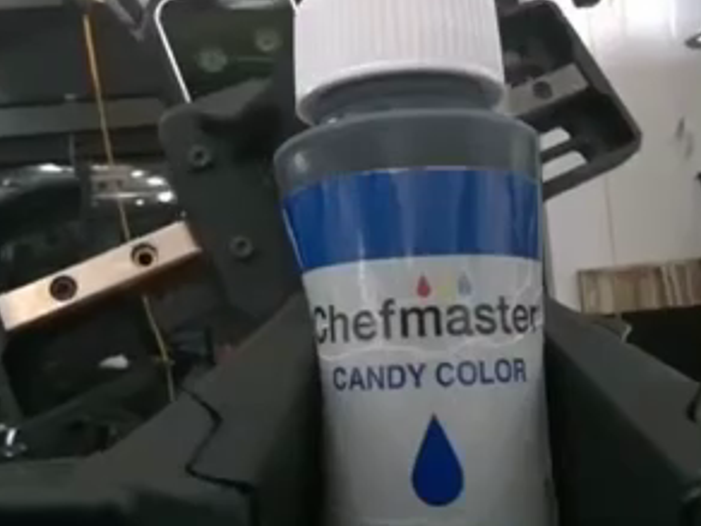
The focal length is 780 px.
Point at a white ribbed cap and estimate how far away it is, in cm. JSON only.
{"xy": [394, 20], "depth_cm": 9.2}
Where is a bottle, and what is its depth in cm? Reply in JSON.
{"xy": [406, 171], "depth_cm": 8.7}
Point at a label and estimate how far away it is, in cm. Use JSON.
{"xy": [416, 241], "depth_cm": 8.6}
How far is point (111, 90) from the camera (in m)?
4.828
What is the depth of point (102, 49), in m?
4.850
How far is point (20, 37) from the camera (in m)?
4.840
